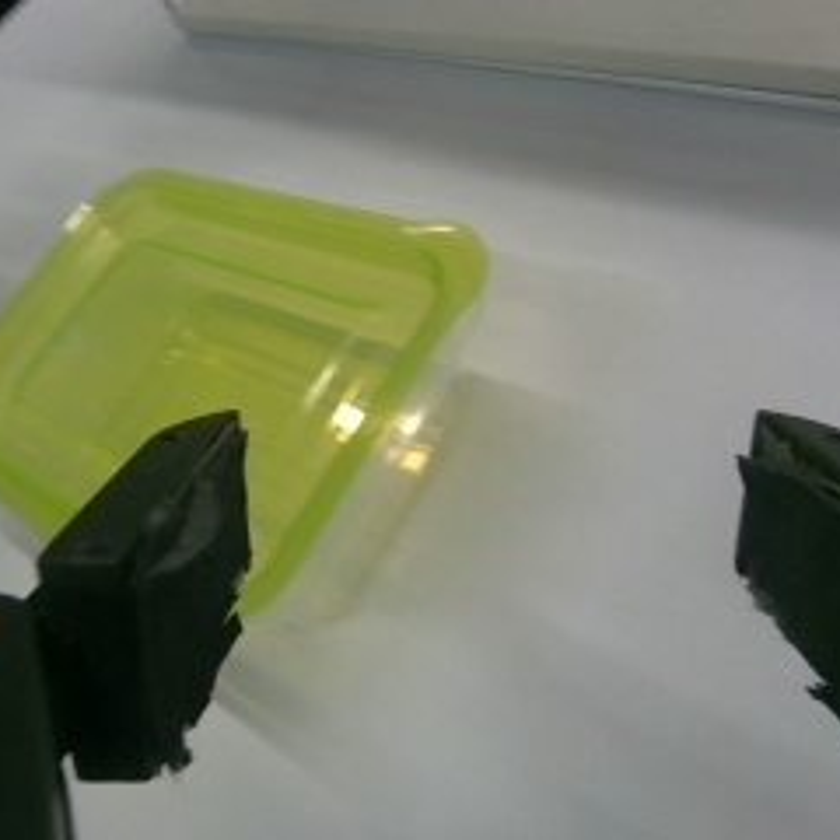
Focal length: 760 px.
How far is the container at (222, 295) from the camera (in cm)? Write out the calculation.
True size ≈ 14.1 cm
Edges: (23, 285), (431, 454)
Apparent size = √((431 − 23)² + (454 − 285)²) = 442 px
Distance from the camera = focal length × true size ÷ apparent size = 760 × 14.1 ÷ 442 = 24.2 cm
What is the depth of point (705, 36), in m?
0.242
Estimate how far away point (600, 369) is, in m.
0.212
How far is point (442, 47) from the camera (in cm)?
29.6
